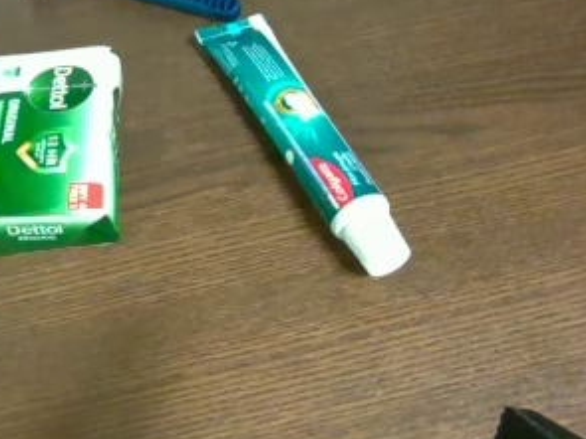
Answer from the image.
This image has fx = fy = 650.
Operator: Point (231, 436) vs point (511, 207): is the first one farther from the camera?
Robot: no
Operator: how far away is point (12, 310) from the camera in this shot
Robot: around 22.6 centimeters
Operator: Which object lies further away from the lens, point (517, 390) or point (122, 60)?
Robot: point (122, 60)
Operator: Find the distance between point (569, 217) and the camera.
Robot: around 26.8 centimeters
